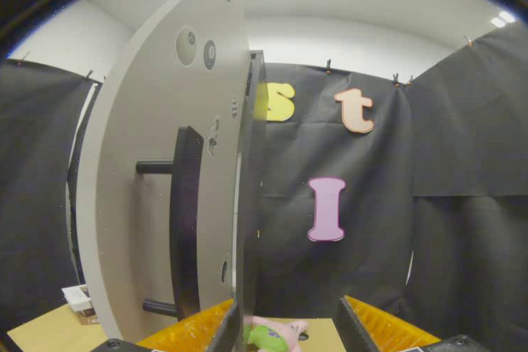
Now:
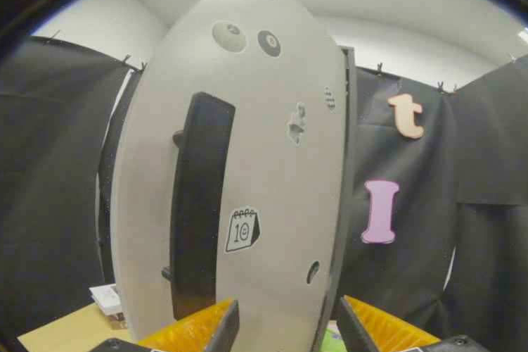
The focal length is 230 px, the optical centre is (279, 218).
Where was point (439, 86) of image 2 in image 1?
[394, 78]
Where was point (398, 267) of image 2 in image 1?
[353, 264]
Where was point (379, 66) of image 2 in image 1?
[328, 63]
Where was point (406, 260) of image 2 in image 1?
[361, 257]
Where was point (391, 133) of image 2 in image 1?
[338, 129]
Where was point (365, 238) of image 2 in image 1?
[311, 236]
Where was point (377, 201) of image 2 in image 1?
[321, 199]
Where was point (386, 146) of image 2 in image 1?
[332, 142]
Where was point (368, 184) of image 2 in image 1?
[311, 183]
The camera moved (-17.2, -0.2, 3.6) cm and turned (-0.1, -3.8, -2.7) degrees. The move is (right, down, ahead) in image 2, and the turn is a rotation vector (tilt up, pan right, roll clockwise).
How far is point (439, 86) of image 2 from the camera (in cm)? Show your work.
In image 1: (394, 78)
Lens distortion: too large to triangulate
Depth ≈ 88.4 cm
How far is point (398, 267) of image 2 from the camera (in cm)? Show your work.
In image 1: (353, 264)
Lens distortion: too large to triangulate
Depth ≈ 98.1 cm
